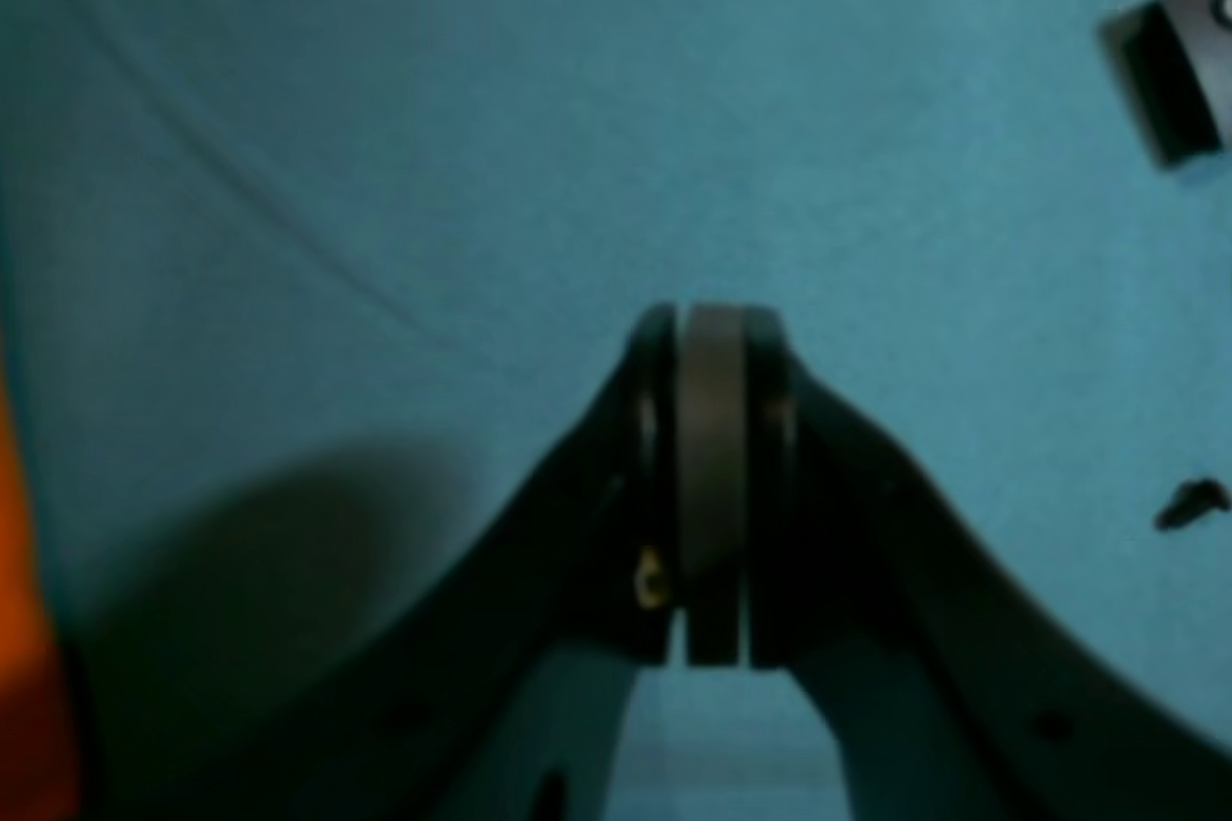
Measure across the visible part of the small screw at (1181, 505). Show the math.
Physical size ≈ 1.8 cm
Edges: (1156, 515), (1226, 489)
Size in pixels = √((1226 - 1156)² + (515 - 489)²) = 75 px
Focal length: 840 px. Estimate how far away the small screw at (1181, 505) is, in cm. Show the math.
Depth = focal length · physical size / size in pixels = 840 · 1.8 / 75 = 20.2 cm
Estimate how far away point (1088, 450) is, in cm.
19.7
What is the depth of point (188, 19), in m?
0.159
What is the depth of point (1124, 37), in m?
0.201
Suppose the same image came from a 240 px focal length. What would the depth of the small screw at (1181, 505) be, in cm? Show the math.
Depth = focal length · physical size / size in pixels = 240 · 1.8 / 75 = 5.8 cm
